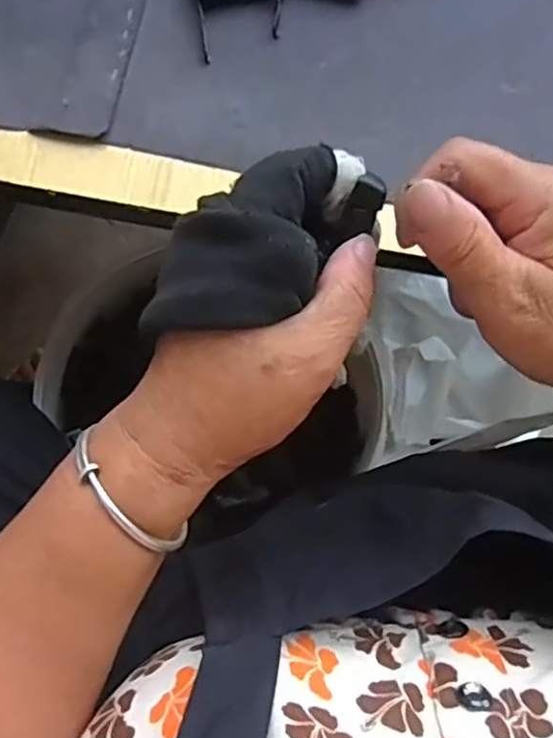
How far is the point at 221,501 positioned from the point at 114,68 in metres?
0.350

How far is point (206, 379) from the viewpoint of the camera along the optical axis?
0.732 feet

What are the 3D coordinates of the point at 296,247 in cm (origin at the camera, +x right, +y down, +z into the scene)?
(0.6, -4.1, 22.0)

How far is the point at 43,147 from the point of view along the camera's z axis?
35.4 centimetres

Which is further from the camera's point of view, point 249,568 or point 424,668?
point 249,568

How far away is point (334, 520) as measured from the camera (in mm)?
308

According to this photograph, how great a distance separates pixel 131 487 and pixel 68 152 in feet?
0.685

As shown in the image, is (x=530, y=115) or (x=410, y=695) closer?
(x=410, y=695)

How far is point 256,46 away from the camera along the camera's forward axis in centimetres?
37.6

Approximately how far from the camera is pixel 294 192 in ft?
0.759

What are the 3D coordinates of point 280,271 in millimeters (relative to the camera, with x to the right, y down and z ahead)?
(1, -33, 221)

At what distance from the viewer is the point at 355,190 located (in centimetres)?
24.7

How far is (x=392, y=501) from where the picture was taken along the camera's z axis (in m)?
0.304

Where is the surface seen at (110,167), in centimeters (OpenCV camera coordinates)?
(-9.0, -10.9, 35.3)

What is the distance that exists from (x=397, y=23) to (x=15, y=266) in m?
0.627

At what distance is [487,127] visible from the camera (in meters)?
0.377

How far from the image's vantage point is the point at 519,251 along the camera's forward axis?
234 millimetres

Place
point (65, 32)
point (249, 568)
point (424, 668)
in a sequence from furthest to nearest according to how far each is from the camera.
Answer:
point (65, 32), point (249, 568), point (424, 668)

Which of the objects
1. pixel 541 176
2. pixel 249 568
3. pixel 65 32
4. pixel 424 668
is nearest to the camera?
pixel 541 176

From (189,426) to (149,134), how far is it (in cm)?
20.2

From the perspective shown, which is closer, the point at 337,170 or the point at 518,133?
the point at 337,170

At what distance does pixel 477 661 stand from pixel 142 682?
13.2 cm

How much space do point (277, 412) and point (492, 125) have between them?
244mm
